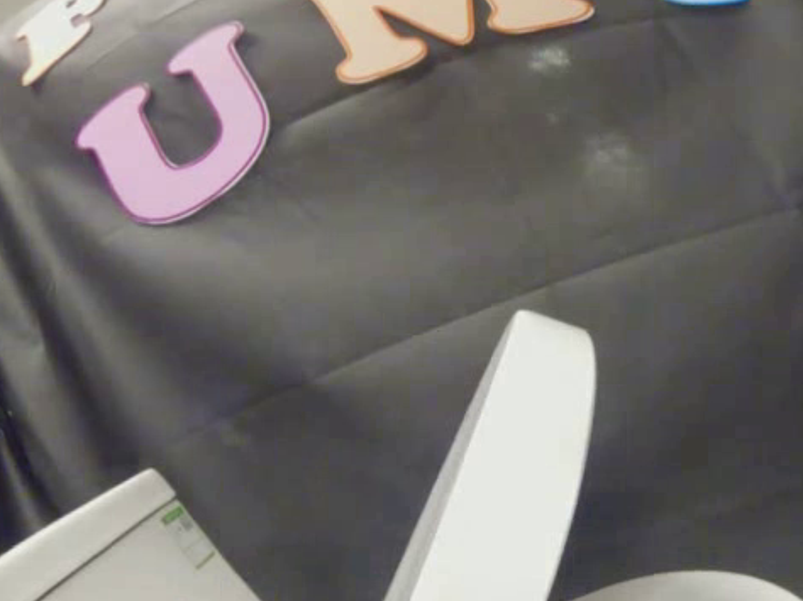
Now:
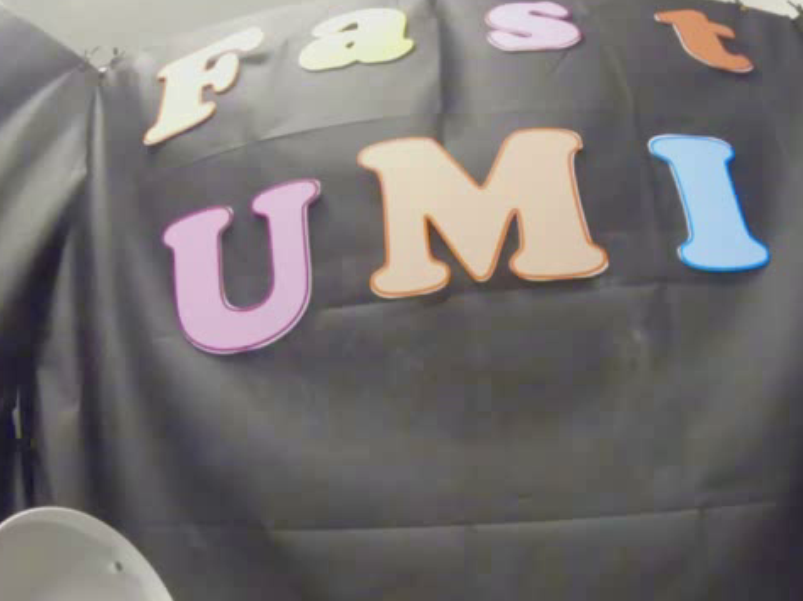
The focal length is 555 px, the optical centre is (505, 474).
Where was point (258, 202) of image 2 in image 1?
[174, 63]
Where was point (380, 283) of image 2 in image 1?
[348, 72]
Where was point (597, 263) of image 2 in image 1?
[581, 10]
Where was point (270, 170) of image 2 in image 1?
[176, 38]
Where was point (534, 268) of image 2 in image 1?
[516, 23]
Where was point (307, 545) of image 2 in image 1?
[370, 381]
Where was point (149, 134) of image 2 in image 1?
[27, 76]
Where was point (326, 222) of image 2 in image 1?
[260, 52]
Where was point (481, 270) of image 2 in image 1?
[459, 34]
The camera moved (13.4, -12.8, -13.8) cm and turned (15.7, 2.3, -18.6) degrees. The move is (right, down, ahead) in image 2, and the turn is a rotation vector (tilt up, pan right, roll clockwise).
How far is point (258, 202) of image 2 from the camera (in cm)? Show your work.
Same point in image 1: (174, 63)
Lens distortion: too large to triangulate
Depth by eye ≈ 76.7 cm
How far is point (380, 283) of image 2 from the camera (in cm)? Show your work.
Same point in image 1: (348, 72)
Lens distortion: too large to triangulate
Depth by eye ≈ 77.6 cm
